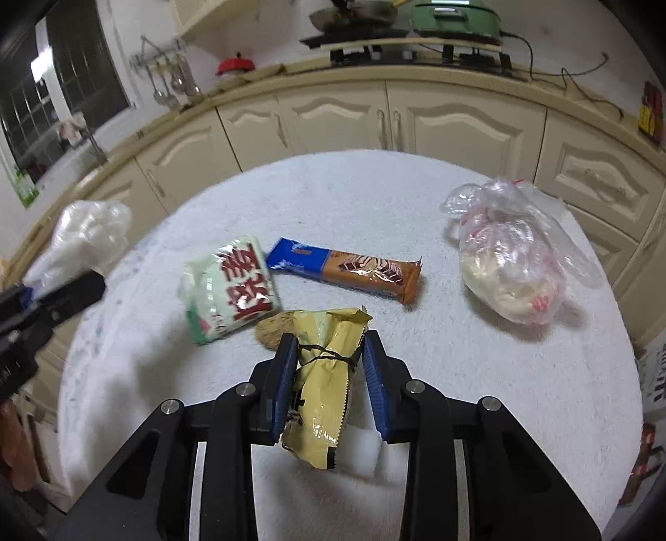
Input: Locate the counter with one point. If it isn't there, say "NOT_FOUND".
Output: (354, 195)
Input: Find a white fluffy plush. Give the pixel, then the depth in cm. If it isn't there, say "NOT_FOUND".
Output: NOT_FOUND
